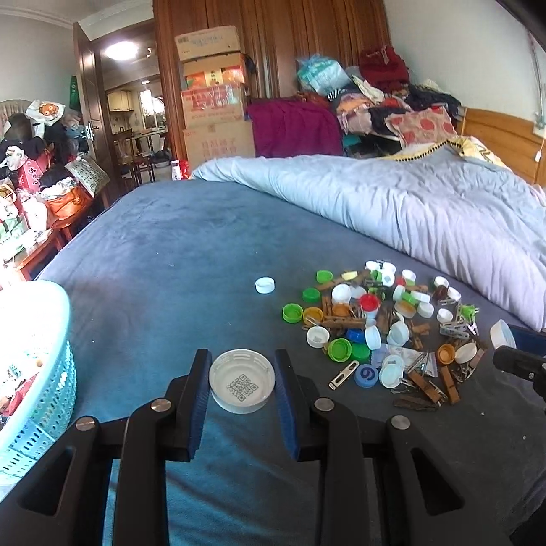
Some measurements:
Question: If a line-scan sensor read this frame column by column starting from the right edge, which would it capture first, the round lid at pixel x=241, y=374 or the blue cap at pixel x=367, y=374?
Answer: the blue cap

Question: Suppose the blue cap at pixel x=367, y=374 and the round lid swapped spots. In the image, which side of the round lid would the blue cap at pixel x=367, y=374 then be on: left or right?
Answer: left

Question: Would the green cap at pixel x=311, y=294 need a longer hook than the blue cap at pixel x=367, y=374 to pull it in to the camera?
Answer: yes

